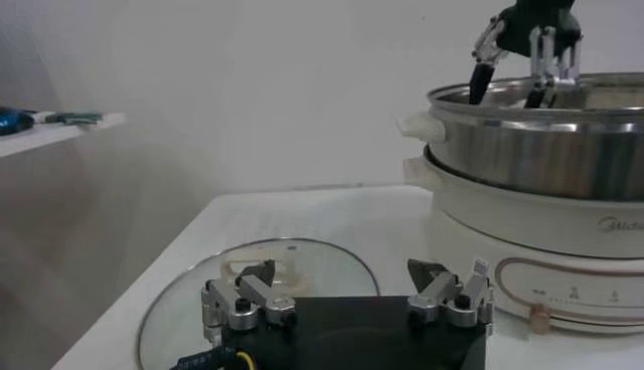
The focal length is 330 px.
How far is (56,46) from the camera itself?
682mm

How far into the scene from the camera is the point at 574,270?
0.285m

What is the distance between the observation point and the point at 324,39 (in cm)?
63.3

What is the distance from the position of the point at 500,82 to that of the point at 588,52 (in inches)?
11.04

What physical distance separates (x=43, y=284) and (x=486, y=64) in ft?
3.924

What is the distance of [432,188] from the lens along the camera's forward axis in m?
0.384

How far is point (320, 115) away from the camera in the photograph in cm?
68.7

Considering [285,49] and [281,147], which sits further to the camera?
[281,147]

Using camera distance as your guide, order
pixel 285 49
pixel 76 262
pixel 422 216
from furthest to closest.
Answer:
pixel 76 262
pixel 285 49
pixel 422 216

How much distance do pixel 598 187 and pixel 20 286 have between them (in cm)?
130.6

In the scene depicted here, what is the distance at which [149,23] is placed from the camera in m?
0.650

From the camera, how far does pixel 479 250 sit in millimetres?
338

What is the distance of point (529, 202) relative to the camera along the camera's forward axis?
28.6cm

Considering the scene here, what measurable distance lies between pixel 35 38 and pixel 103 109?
0.591ft

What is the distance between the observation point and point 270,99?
0.684 metres

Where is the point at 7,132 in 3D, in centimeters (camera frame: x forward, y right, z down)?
(45.4, -44.0, -7.8)

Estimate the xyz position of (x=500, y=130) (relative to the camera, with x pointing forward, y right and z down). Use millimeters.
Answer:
(285, 152, -50)

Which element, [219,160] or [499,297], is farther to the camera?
[219,160]

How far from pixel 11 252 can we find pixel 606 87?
134.2cm

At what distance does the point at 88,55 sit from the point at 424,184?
732 millimetres

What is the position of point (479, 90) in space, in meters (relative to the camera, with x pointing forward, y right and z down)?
(0.394, 0.185, -0.116)

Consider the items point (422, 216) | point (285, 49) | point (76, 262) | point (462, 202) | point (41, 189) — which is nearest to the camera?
point (462, 202)

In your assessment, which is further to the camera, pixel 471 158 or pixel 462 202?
pixel 462 202
